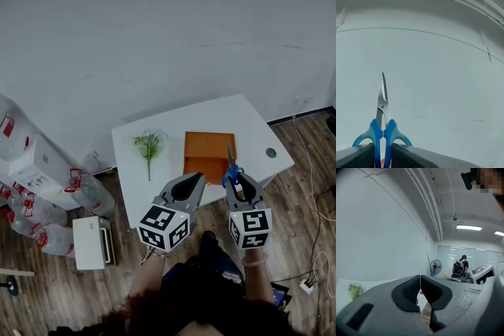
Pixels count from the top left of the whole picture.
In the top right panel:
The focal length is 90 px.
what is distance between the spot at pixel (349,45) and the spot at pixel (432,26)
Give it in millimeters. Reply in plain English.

A straight line from the spot at pixel (349,45) to the spot at pixel (432,26) would be 1150 mm long.

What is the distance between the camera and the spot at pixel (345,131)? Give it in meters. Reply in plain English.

The distance between the lens and the spot at pixel (345,131) is 0.595 m.

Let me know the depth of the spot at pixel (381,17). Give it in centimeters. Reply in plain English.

The spot at pixel (381,17) is at a depth of 110.5 cm.

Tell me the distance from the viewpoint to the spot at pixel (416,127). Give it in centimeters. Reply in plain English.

From the lens, the spot at pixel (416,127) is about 85.3 cm away.

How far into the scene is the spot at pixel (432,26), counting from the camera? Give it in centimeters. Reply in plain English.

The camera sees the spot at pixel (432,26) at a depth of 129.0 cm.

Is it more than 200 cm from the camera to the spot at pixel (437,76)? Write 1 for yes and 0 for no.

0

